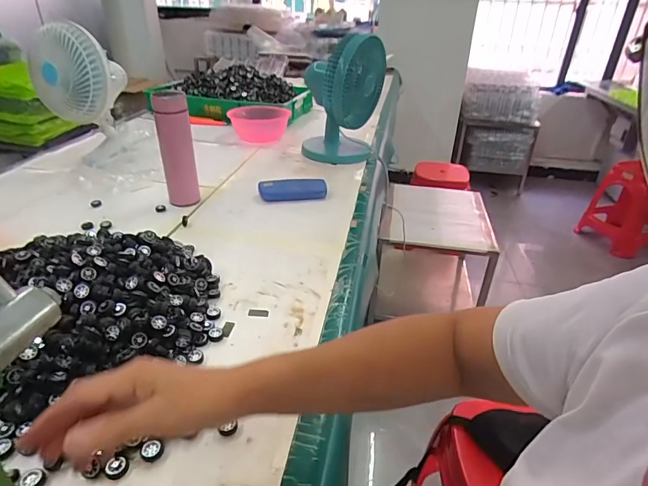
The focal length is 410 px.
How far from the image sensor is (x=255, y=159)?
1.088 meters

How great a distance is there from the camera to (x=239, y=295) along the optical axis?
2.011 ft

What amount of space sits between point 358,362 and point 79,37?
2.994 ft

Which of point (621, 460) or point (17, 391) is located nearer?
point (621, 460)

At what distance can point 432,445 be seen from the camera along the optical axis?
0.939m

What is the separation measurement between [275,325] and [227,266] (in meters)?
0.148

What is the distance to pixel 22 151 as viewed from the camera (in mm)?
2018

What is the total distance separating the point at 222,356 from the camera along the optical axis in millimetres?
511

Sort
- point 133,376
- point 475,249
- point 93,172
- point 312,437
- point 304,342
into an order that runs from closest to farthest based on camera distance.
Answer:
point 133,376 < point 312,437 < point 304,342 < point 93,172 < point 475,249

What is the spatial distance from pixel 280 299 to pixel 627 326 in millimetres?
449

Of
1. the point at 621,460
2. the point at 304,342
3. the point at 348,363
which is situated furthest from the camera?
the point at 304,342

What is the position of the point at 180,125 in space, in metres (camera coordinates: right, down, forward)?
(-0.271, -0.222, 0.782)

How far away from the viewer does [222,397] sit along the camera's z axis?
319 millimetres

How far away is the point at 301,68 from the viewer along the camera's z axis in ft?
8.590

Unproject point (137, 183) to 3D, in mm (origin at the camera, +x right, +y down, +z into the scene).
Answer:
(-422, -135, 935)

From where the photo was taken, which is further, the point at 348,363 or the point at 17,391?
the point at 17,391

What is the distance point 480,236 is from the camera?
4.705 feet

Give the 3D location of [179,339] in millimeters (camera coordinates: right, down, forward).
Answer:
(-175, 116, 499)

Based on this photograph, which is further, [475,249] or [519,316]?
[475,249]

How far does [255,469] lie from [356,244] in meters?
0.446

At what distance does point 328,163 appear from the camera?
3.685 ft

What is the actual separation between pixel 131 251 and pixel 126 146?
23.74 inches

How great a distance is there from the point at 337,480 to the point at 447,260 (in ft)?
5.147
